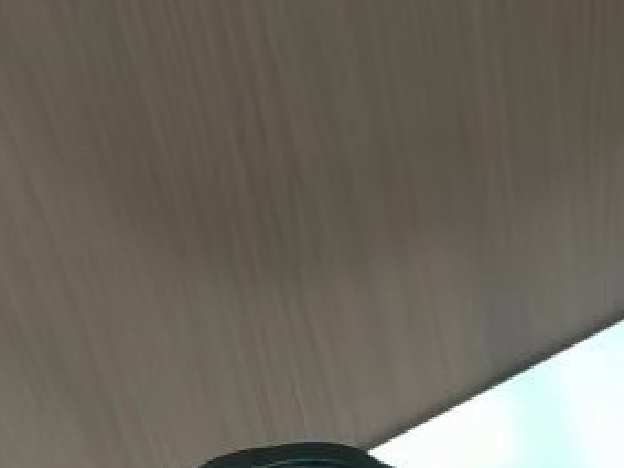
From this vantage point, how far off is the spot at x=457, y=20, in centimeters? 44.2 cm.
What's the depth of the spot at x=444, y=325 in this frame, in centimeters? 47.5 cm.
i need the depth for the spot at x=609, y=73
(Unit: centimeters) 49.8 cm.
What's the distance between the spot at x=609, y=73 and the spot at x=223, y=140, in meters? 0.229 m.
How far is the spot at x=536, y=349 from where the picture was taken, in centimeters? 51.2 cm.
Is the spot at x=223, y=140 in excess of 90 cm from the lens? No.
